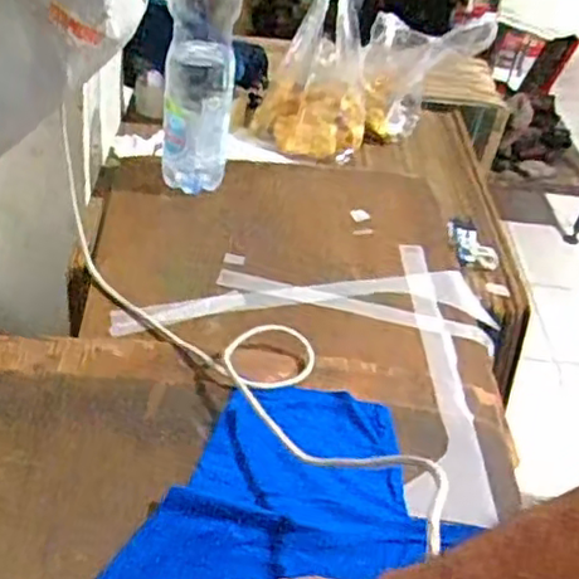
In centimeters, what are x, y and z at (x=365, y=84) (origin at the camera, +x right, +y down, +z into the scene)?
(11.8, -33.0, 137.9)

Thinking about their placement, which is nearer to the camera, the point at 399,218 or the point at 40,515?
the point at 40,515

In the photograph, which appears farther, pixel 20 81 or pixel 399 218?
pixel 399 218

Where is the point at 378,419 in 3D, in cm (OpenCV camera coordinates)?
(8.6, 12.9, 76.5)

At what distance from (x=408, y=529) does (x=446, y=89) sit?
0.990m

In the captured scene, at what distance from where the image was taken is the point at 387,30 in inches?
52.90

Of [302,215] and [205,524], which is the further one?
[302,215]

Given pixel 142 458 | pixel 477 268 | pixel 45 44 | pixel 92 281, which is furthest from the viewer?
pixel 477 268

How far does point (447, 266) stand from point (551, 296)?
167.1cm

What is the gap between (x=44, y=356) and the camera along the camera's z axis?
79.0cm

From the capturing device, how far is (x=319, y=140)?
1250 mm

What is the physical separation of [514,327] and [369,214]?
24.5 cm

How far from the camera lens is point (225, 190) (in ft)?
3.601

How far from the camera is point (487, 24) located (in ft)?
4.421

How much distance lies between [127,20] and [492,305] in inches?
22.78

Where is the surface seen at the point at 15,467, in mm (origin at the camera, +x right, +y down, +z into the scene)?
(-251, 162, 671)

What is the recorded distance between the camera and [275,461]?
708 millimetres

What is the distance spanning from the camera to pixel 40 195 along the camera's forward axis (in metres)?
1.027

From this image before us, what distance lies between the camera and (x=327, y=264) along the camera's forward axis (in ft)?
3.269

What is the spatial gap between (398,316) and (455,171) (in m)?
0.377

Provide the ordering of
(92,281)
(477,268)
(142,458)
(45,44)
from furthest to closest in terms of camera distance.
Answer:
(477,268)
(92,281)
(142,458)
(45,44)

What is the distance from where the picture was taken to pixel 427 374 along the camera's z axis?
85.2cm

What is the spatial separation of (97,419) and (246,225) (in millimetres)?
380
